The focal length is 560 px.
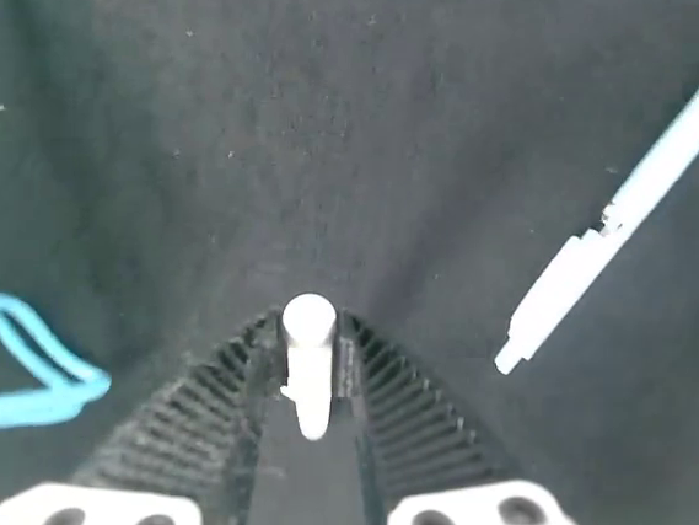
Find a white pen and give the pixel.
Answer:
(308, 389)

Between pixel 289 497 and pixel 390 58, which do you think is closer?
pixel 390 58

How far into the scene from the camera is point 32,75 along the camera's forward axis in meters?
0.197

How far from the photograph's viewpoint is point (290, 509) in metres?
0.263

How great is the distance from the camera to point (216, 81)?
0.197 metres

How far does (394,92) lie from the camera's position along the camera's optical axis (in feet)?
0.649

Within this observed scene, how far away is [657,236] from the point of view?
0.215 meters

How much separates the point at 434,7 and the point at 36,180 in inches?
6.27

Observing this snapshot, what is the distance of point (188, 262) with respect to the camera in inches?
8.72

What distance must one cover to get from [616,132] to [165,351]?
0.642 ft

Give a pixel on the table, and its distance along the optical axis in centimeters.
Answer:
(324, 112), 20.1 centimeters

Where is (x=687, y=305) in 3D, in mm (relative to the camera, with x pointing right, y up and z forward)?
(134, -17, 225)

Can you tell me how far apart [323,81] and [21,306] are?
151 mm

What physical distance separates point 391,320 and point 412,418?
13.2 cm

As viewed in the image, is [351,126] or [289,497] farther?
[289,497]

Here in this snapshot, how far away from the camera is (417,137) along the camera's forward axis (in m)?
0.203

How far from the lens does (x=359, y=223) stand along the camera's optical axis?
215mm

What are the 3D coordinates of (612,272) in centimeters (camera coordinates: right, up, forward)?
(10.2, -0.4, 22.0)
